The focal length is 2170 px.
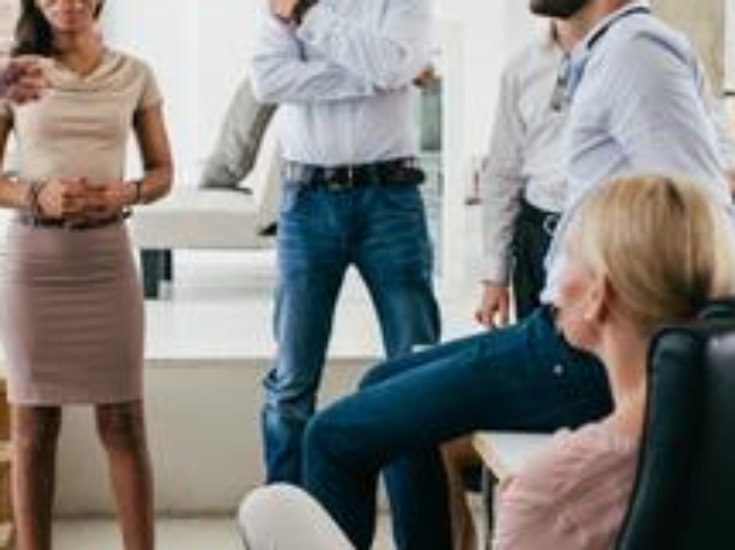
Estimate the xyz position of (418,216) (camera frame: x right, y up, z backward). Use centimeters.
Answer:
(11, 13, -485)

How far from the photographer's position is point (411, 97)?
498 cm

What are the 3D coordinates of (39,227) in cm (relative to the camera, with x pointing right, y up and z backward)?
(-69, 10, -457)

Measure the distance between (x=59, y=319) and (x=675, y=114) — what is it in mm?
1680

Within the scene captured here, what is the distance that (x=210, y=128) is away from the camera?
42.0 ft

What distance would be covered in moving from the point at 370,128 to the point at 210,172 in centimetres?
521

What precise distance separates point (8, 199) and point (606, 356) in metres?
2.29

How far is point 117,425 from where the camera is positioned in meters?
4.64

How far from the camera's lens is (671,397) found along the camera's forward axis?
196 centimetres

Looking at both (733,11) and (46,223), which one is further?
(733,11)

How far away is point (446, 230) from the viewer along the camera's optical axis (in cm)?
839

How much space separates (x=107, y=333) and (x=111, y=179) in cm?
33

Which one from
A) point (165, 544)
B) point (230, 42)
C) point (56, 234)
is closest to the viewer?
point (56, 234)

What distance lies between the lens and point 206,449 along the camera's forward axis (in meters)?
6.14

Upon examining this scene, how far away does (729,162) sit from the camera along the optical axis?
4159mm

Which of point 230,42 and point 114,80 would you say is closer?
point 114,80

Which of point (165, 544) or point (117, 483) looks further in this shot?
point (165, 544)

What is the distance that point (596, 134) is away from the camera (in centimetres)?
347

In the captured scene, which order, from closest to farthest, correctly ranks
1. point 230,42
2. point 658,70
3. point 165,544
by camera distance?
point 658,70, point 165,544, point 230,42

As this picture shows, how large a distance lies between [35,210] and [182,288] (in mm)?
5102

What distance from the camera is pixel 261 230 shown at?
922cm

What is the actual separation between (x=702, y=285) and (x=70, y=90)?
2441mm

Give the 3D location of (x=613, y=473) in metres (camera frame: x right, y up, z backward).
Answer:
(0.25, -0.20, -2.22)
